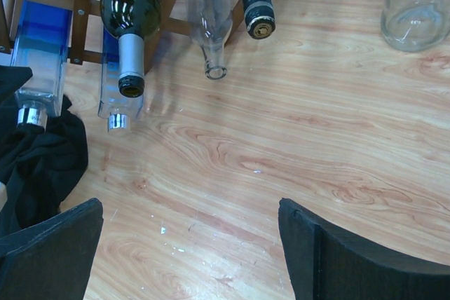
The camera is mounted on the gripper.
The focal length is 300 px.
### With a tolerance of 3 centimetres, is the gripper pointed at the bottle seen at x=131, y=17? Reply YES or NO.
NO

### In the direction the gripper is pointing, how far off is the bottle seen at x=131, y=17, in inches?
Roughly 10.7 inches

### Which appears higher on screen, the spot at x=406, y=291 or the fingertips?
The fingertips

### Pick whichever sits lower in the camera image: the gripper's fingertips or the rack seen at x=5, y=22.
The gripper's fingertips

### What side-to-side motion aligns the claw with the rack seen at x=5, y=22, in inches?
10.3 inches left

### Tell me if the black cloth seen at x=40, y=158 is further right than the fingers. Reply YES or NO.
NO

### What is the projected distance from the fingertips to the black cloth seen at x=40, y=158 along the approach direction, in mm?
Roughly 256 millimetres

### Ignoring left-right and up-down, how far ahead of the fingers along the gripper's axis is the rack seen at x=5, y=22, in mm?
Roughly 328 millimetres

